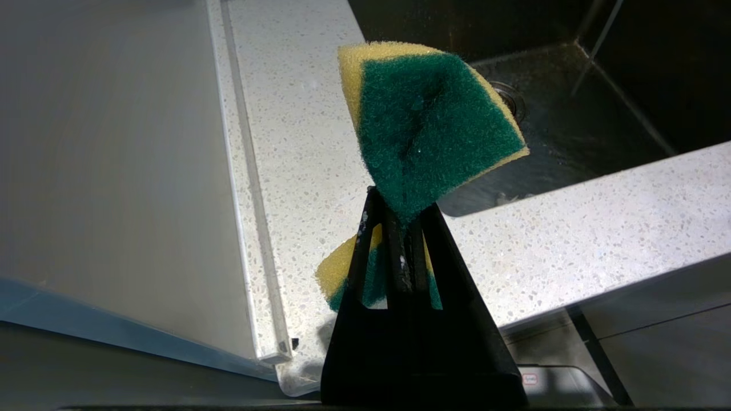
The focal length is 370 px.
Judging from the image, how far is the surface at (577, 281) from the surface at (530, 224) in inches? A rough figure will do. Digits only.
2
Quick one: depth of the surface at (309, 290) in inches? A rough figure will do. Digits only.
12
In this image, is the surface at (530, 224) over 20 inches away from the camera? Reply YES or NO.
NO
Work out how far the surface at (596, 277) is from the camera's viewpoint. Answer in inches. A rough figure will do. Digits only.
12
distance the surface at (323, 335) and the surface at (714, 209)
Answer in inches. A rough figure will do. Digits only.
14
